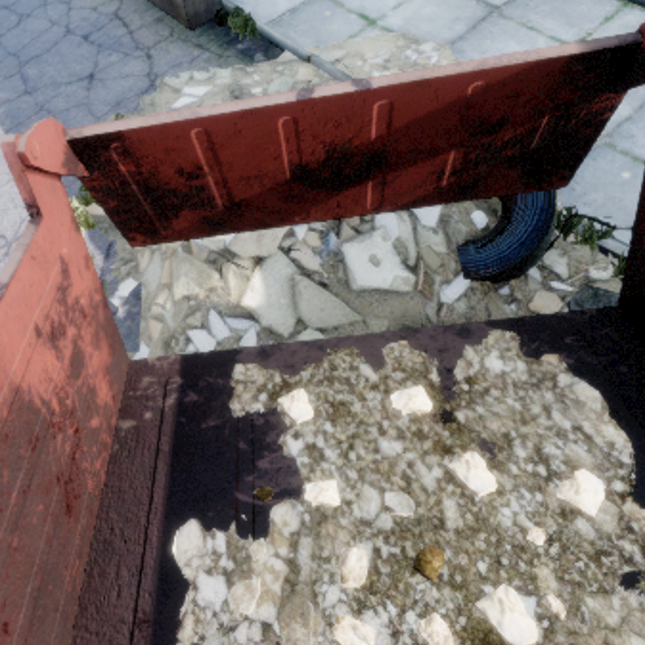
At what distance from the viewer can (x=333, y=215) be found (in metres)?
4.27

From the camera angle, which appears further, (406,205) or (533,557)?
(406,205)

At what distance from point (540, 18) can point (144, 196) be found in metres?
5.82

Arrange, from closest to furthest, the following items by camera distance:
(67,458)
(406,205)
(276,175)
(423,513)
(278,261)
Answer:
(67,458), (423,513), (276,175), (406,205), (278,261)

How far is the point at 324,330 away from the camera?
4.98m

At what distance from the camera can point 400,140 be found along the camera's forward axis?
3.49 metres

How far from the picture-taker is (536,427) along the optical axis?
336cm

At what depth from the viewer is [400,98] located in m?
3.11

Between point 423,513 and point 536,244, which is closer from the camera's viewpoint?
point 423,513

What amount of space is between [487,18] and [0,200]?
6.17 meters

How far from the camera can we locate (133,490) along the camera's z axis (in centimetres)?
325

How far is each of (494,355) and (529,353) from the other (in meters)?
0.20

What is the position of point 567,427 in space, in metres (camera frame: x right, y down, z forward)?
(1.14, 0.46, 3.35)

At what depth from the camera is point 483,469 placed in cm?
315

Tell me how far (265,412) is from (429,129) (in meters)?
1.83

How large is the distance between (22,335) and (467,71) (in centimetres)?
241

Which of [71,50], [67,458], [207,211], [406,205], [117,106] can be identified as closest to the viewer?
[67,458]

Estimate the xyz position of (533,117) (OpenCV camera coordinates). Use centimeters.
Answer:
(113, -115, 347)

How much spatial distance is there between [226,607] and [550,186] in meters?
3.22

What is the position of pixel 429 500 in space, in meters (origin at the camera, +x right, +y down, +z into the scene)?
(0.45, 0.77, 3.11)

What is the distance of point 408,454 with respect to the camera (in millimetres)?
3288

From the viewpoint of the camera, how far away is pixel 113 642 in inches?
108

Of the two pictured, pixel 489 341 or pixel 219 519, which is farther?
pixel 489 341
